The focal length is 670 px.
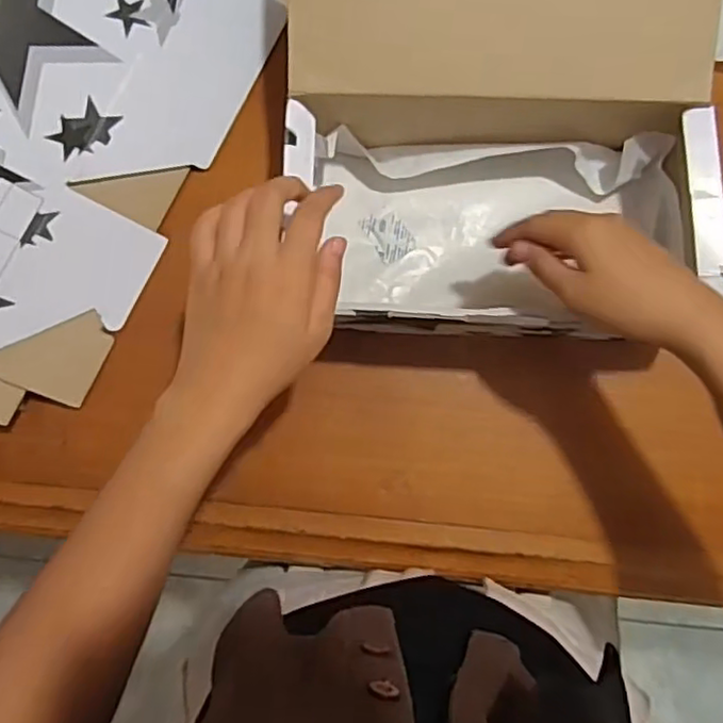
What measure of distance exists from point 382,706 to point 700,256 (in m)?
0.321

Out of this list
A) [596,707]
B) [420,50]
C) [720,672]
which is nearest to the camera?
[596,707]

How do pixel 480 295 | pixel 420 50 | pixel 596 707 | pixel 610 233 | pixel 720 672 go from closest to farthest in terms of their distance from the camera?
pixel 596 707 → pixel 610 233 → pixel 420 50 → pixel 480 295 → pixel 720 672

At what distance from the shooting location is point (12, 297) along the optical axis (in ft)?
1.576

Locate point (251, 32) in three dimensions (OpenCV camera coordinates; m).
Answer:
(-0.090, -0.268, 0.516)

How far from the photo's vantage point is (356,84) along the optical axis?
17.17 inches

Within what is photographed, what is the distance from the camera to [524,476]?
1.672 feet

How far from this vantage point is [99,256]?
0.500m

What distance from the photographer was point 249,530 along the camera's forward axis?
0.514m

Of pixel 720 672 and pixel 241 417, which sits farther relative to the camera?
pixel 720 672

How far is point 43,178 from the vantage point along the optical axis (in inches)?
18.43

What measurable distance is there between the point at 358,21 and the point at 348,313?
7.68 inches

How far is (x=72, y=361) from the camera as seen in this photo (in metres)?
0.509

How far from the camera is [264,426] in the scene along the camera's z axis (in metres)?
0.518

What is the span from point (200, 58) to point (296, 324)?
0.276 meters

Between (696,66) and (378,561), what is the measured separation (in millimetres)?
407

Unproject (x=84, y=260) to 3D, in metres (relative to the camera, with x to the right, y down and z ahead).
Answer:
(-0.205, -0.077, 0.496)

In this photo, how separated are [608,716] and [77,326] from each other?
0.412 metres

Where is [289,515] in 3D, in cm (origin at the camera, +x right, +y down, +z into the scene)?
(-5.2, 10.8, 51.3)

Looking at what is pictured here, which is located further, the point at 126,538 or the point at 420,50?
the point at 420,50

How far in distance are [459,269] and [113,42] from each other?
12.13 inches

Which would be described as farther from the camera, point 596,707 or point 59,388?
point 59,388

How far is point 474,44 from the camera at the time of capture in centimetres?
43.6
